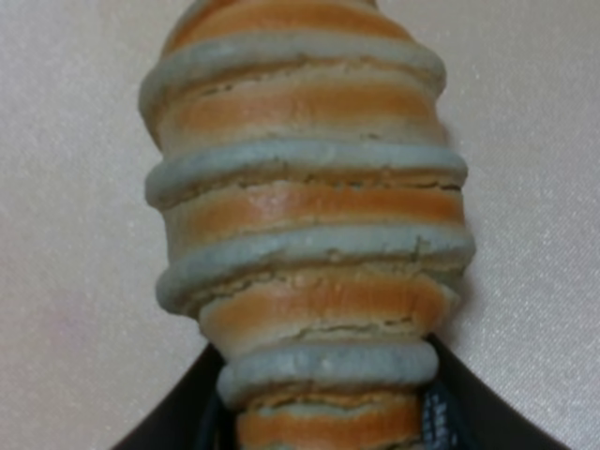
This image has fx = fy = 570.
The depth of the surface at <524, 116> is 14 cm.
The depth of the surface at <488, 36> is 15 cm.
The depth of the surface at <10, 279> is 13 cm.
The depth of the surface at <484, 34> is 15 cm.
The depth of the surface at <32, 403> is 13 cm.
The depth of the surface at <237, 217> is 9 cm.
